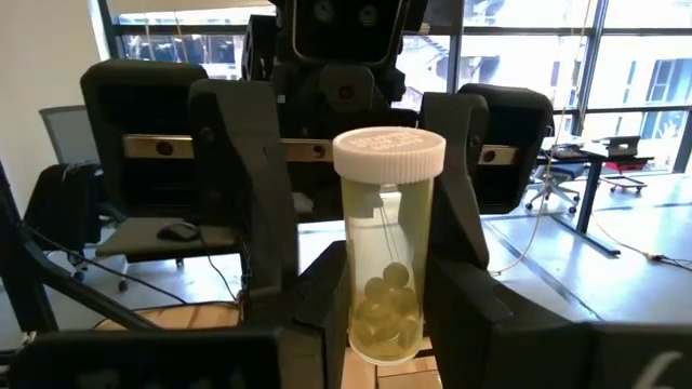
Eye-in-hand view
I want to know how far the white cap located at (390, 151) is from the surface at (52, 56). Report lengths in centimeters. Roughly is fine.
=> About 363 cm apart.
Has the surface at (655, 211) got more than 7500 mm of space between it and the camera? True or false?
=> False
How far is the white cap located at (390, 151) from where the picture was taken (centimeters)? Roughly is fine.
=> Around 8 cm.
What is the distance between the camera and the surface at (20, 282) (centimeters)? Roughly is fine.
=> Roughly 54 cm.
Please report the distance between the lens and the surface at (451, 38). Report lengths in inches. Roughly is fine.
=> The camera is 128 in from the surface at (451, 38).
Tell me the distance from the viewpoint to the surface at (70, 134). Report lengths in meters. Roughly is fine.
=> I'd estimate 2.18 m.
